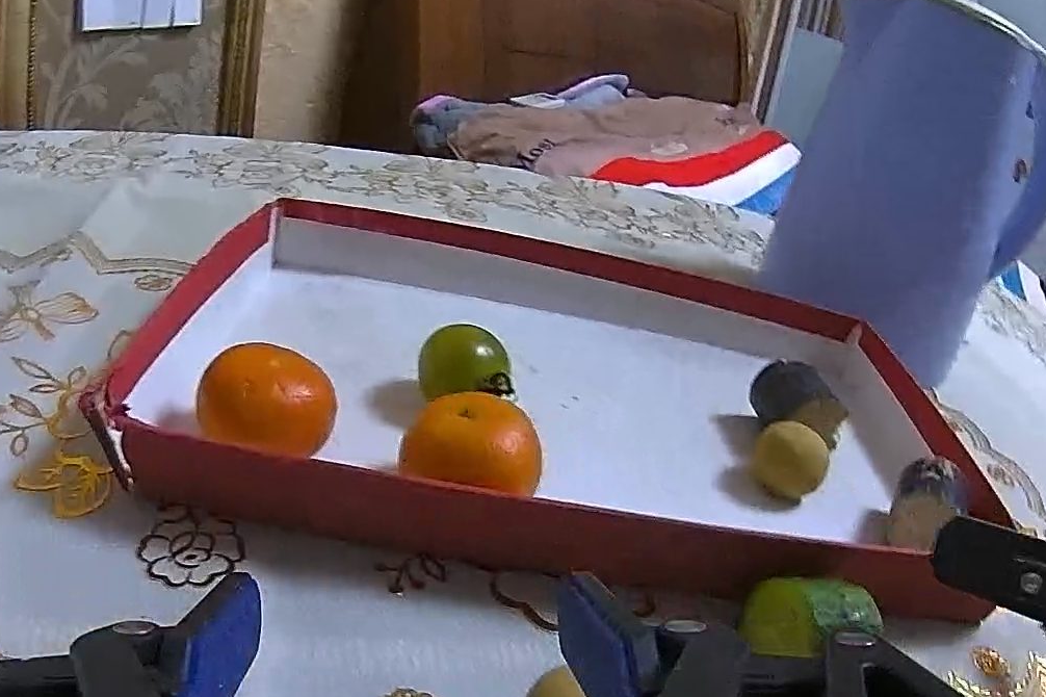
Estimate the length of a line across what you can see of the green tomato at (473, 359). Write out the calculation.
Physical size ≈ 3.3 cm
Endpoints: (419, 363), (509, 358)
Apparent size = √((509 - 419)² + (363 - 358)²) = 90 px
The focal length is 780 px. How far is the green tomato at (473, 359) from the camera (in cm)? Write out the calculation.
Distance from the camera = focal length × physical size / apparent size = 780 × 3.3 / 90 = 28.6 cm
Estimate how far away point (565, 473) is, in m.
0.273
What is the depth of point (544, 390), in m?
0.318
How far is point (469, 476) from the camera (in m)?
0.222
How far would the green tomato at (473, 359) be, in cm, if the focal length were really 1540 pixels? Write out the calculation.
Distance from the camera = focal length × physical size / apparent size = 1540 × 3.3 / 90 = 56.5 cm
